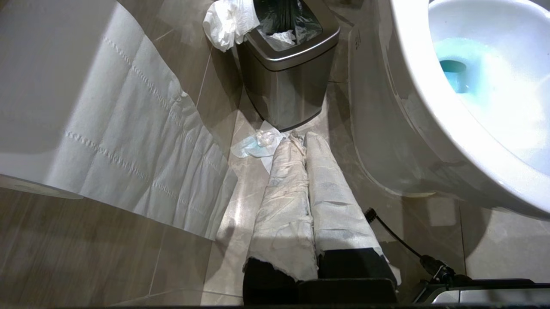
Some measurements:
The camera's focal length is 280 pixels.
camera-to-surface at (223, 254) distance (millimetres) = 690
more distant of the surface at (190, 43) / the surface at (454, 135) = surface at (190, 43)
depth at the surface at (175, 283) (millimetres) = 505
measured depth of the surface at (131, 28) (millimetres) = 160
